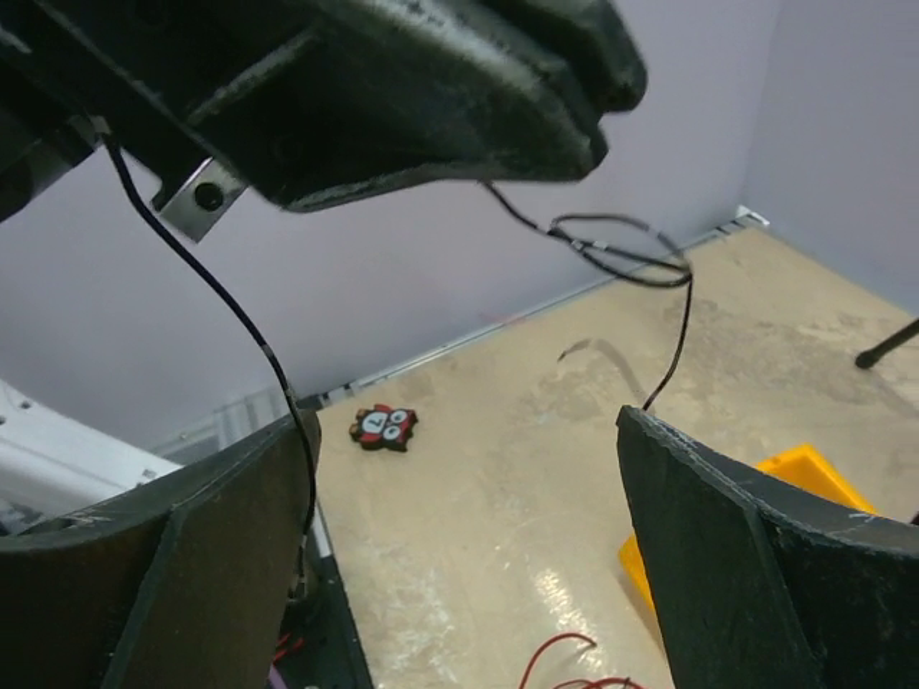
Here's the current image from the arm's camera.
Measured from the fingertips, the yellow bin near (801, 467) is 16.6 inches away.
